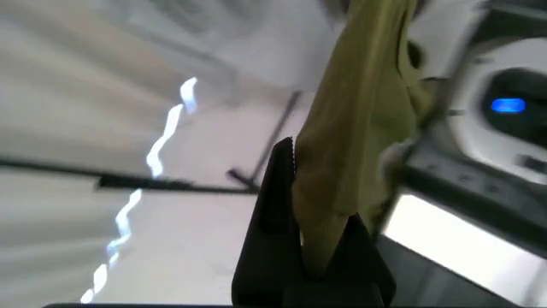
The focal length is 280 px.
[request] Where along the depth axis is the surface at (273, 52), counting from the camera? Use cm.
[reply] 69.2 cm
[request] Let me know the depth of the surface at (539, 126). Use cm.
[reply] 28.7 cm
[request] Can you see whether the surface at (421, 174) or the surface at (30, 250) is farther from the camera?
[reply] the surface at (30, 250)
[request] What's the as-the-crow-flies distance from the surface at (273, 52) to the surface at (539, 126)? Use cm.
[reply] 54.0 cm
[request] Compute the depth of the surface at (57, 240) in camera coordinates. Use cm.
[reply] 124.7 cm
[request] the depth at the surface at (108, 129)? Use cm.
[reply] 126.0 cm
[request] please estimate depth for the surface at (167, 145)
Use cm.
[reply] 150.6 cm
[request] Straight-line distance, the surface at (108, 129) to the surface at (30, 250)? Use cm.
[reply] 59.6 cm
